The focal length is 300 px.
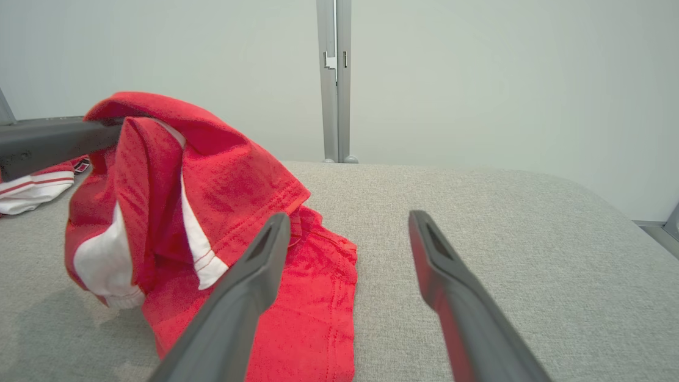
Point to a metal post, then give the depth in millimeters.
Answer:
[328,72], 690 millimeters

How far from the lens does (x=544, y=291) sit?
0.25m

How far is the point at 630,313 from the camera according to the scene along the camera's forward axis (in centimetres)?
23.0

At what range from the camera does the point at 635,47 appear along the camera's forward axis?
60.1 centimetres

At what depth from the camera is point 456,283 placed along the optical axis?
74mm

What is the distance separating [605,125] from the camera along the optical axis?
68.5 cm

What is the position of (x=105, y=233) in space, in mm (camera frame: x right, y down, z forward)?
(-127, 23, 158)

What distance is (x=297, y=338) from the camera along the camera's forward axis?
0.642 feet

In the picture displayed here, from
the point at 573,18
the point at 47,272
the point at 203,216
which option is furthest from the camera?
the point at 573,18

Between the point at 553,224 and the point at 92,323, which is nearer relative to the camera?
the point at 92,323

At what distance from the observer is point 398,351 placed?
20.4cm

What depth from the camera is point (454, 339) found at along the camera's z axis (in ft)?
0.22

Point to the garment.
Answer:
(222, 185)

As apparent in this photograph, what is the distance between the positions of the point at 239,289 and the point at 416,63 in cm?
69.8

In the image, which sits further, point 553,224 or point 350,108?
point 350,108

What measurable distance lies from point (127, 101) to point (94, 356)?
7.00 inches

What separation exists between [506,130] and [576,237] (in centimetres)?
47.3

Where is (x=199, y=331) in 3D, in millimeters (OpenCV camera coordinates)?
(-29, 29, 61)

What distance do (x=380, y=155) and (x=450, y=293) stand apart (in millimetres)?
728
